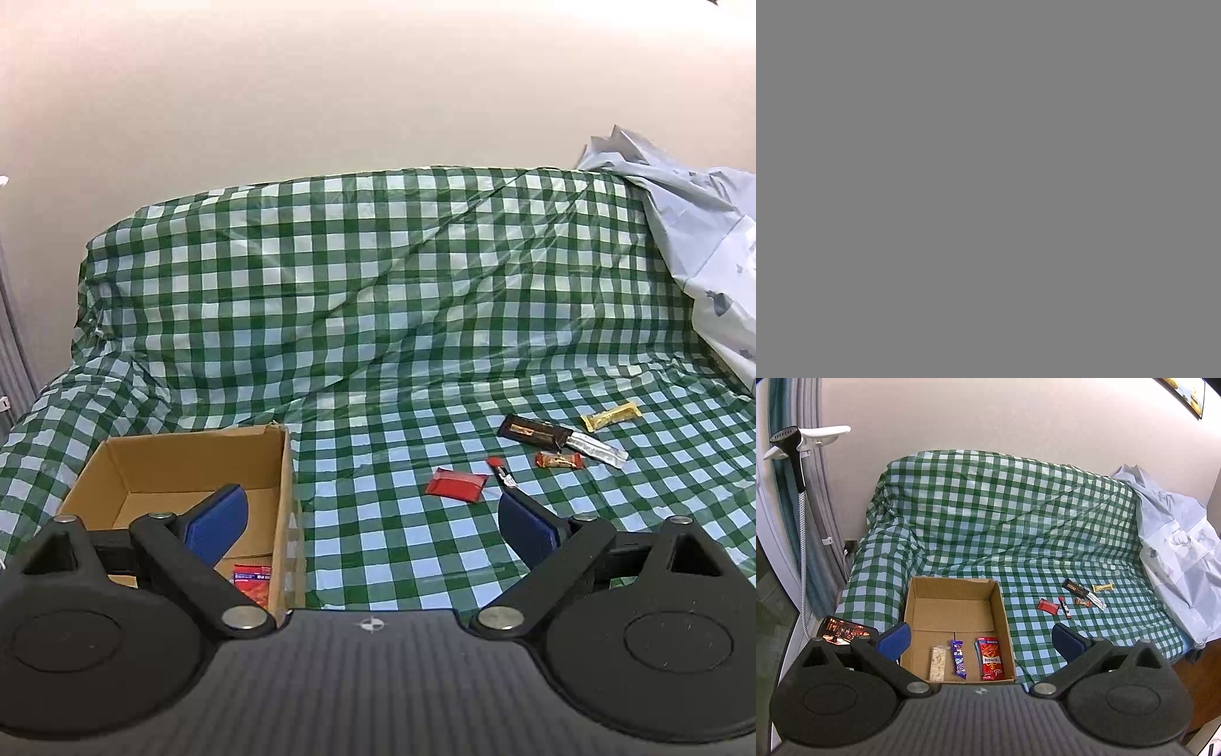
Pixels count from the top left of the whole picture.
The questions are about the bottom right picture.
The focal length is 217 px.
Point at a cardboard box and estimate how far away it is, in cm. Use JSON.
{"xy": [1001, 611], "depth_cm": 63.7}
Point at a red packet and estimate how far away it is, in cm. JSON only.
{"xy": [991, 659], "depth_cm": 58.7}
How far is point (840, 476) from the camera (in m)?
0.814
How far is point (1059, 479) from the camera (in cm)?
82.1
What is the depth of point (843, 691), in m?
0.048
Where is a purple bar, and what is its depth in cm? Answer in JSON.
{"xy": [958, 658], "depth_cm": 56.4}
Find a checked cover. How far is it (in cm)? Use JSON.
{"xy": [989, 517], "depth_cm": 86.1}
